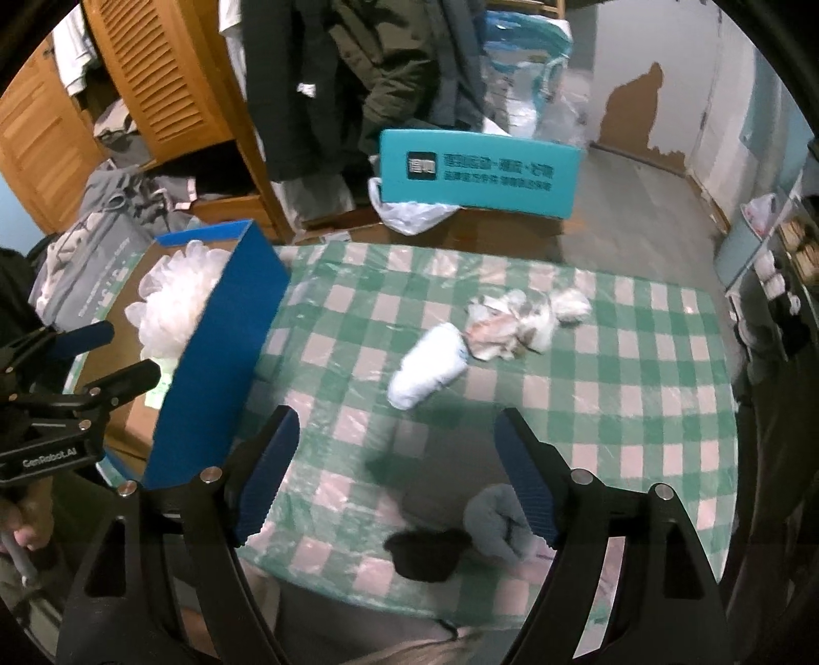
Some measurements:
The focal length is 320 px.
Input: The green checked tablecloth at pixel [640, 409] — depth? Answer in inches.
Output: 10.5
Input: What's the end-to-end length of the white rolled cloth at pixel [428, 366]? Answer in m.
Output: 0.093
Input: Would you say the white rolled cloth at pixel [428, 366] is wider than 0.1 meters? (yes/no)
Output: No
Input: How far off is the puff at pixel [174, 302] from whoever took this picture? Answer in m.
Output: 0.277
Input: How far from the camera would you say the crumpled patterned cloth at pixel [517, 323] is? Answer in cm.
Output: 30.3
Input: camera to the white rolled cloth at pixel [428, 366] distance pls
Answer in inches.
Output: 11.5
